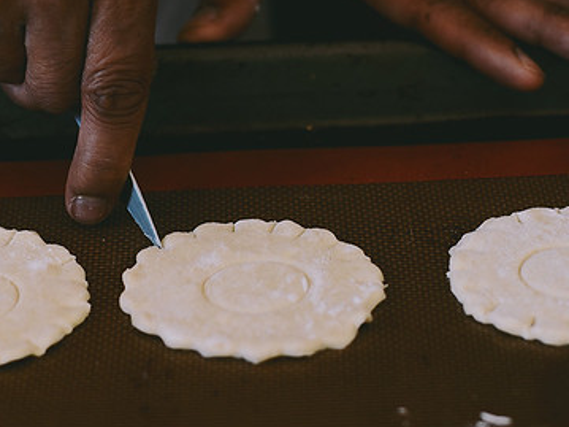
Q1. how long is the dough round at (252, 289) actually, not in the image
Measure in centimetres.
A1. 9 centimetres.

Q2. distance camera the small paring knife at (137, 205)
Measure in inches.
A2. 23 inches.

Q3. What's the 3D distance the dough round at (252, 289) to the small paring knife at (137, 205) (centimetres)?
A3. 5 centimetres.

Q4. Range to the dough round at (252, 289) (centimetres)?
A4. 55 centimetres.

